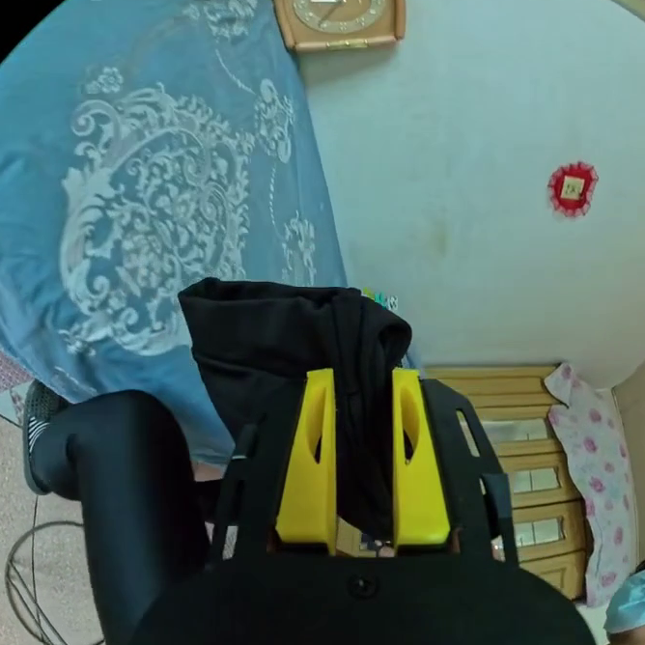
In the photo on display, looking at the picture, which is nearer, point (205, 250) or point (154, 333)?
point (154, 333)

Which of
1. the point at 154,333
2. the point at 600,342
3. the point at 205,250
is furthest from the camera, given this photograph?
the point at 600,342

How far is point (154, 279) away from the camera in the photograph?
1.264ft

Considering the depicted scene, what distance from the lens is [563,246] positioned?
1217 mm

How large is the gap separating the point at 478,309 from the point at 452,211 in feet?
2.542

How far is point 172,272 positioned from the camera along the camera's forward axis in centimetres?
42.2

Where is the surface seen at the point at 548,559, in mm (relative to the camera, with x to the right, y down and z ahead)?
(1627, 1644, 967)

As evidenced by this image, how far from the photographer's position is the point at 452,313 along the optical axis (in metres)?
1.798

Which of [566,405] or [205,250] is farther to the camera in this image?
[566,405]

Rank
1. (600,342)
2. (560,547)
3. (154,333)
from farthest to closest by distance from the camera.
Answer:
1. (600,342)
2. (560,547)
3. (154,333)

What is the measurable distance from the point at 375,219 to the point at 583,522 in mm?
2680

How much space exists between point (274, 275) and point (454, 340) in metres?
1.708

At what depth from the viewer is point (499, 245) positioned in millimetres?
1352

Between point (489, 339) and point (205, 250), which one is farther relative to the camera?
point (489, 339)

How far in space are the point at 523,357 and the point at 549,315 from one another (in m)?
0.565

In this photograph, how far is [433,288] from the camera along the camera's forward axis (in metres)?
1.675

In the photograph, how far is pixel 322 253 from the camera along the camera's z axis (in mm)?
1231

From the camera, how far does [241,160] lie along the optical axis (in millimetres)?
616

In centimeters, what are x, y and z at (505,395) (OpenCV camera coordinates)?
(158.1, 57.4, 193.4)

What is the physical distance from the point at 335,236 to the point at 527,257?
1.151 metres

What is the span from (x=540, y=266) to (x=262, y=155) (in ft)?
5.387

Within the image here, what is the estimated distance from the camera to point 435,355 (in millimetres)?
2192

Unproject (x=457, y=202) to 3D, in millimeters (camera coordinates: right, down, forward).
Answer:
(662, -653, 1246)
